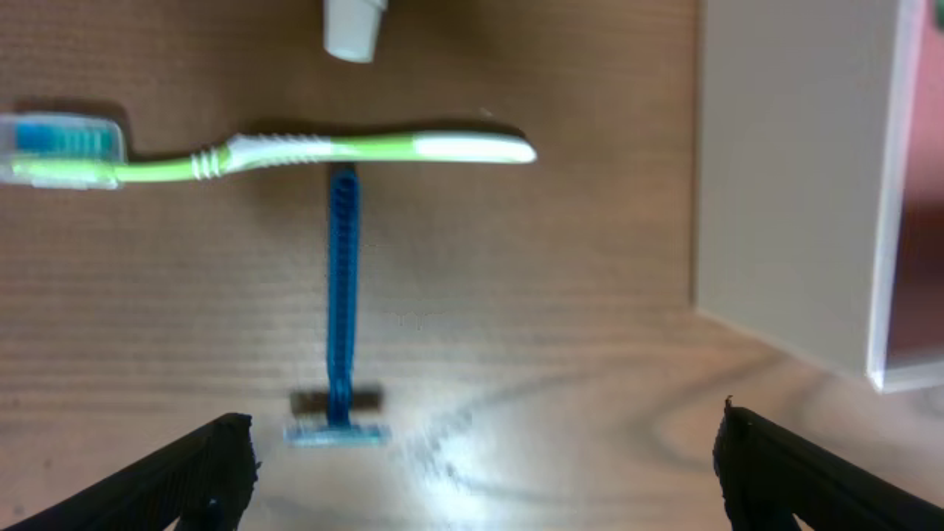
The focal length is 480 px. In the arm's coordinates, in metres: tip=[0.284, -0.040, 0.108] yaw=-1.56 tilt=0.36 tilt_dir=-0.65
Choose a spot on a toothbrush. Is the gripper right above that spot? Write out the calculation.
Toothbrush: pixel (61, 160)
Spot straight below the gripper: (412, 297)
Offset right in the picture ≈ -0.120 m
Offset up in the picture ≈ 0.056 m
Picture right, in the arm's axes = (cos(yaw), sin(yaw)) = (cos(-1.56), sin(-1.56)) = (0.011, -1.000)
Picture up, in the arm's axes = (-sin(yaw), cos(yaw)) = (1.000, 0.011)
Move = offset right × picture right + offset up × picture up = -0.120 × (0.011, -1.000) + 0.056 × (1.000, 0.011) = (0.055, 0.121) m
New position = tip + move = (0.284, -0.040) + (0.055, 0.121) = (0.339, 0.081) m
Distance to move = √(0.055² + 0.121²) = 0.133 m
Lined up (within 0.02 m)? 0.133 ≥ 0.02, so no
